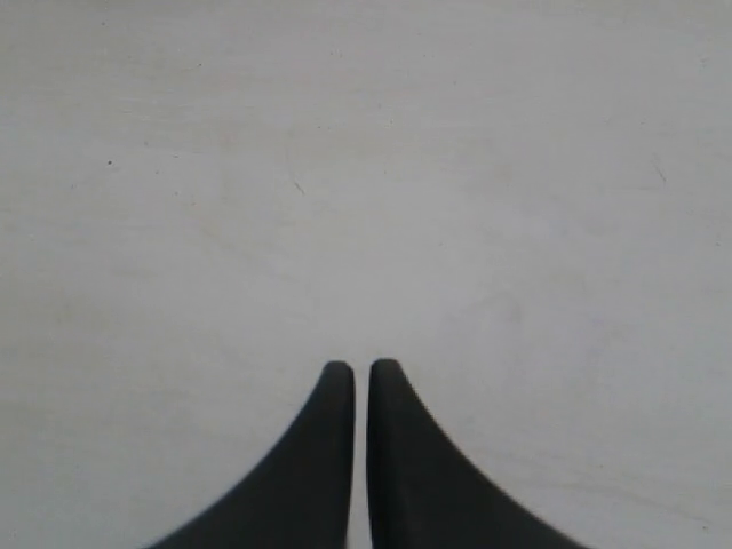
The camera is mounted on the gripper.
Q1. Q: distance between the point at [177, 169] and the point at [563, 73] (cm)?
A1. 19.6

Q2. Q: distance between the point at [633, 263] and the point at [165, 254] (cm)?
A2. 21.9

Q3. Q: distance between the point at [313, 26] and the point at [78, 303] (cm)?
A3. 18.4

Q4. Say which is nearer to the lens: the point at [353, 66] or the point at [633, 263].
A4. point at [633, 263]

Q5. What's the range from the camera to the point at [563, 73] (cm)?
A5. 27.3

